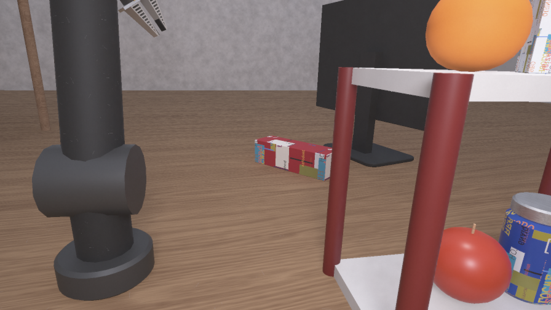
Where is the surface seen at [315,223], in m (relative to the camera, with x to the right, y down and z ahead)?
(0.065, 0.111, 0.513)

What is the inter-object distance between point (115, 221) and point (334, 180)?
0.244 metres

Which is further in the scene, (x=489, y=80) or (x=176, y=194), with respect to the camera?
(x=176, y=194)

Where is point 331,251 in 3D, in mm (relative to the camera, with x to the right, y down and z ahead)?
(66, 114, 377)

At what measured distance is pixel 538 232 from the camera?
0.306 m

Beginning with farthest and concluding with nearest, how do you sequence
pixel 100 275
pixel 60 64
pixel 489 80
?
pixel 100 275
pixel 60 64
pixel 489 80

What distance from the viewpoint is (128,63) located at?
246.5 centimetres

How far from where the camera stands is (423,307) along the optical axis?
0.218 metres

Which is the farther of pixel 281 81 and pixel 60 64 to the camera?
pixel 281 81

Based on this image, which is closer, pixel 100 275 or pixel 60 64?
pixel 60 64

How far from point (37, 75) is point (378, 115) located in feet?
3.575

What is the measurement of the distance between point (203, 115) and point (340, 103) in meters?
1.210

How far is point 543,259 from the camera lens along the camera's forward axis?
0.308 m

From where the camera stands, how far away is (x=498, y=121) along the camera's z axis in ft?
5.030

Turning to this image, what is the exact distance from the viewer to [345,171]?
1.146ft

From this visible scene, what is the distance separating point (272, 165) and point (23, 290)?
20.65 inches

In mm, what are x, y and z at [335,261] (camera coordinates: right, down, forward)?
(72, 128, 381)

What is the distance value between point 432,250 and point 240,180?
0.515 metres

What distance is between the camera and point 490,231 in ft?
1.649

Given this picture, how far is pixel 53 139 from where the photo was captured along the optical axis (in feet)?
3.231

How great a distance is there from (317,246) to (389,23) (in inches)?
24.21

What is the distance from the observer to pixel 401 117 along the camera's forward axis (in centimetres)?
79.0

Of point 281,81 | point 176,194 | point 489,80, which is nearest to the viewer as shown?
point 489,80
